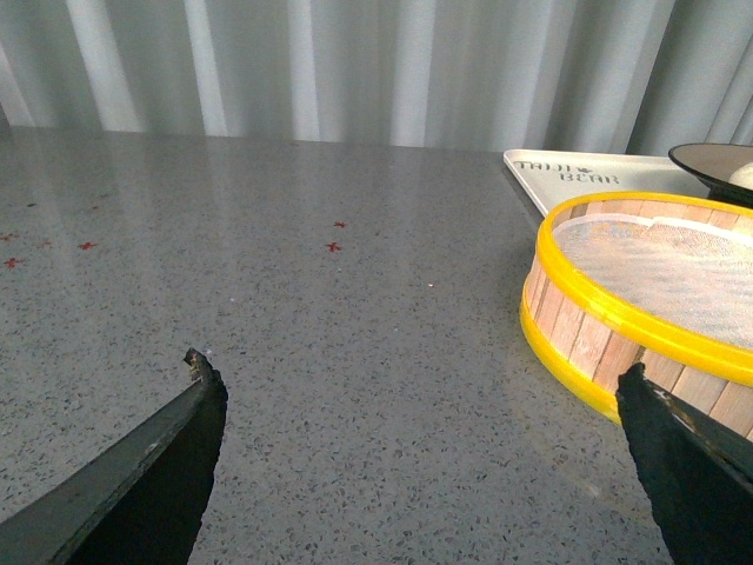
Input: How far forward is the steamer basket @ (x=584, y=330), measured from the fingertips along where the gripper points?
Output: Estimated 129 millimeters.
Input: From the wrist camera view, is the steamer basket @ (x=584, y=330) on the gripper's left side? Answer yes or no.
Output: No.
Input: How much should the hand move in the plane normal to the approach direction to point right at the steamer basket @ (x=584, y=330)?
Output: It's 103 millimeters to the right and 75 millimeters down.
